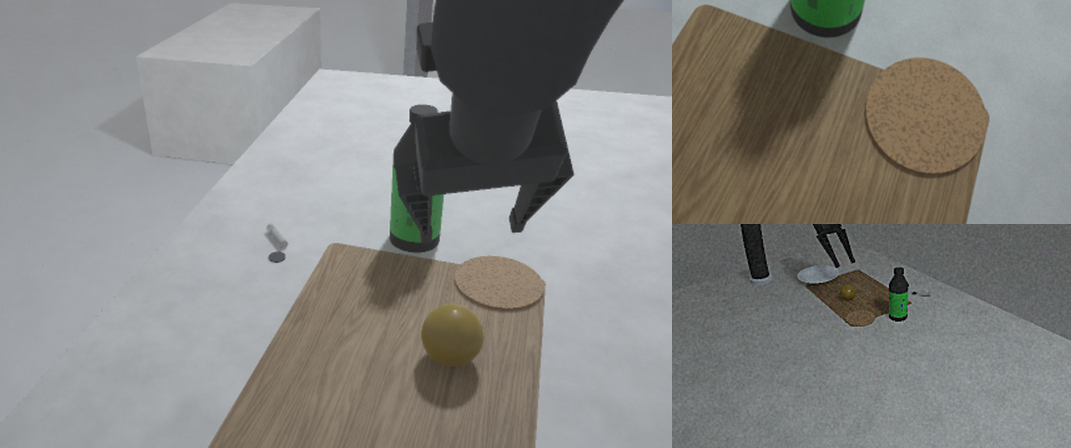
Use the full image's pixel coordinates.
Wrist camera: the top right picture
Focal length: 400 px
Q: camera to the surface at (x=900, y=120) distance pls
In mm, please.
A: 307 millimetres
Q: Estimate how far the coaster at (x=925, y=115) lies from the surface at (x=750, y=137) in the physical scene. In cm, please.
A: 13.1 centimetres
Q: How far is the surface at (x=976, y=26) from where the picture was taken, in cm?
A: 35.7 centimetres
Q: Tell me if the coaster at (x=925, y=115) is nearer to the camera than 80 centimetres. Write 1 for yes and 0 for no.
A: 1
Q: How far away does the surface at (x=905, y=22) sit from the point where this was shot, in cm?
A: 34.7 centimetres
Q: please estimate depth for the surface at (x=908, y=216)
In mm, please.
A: 286 millimetres
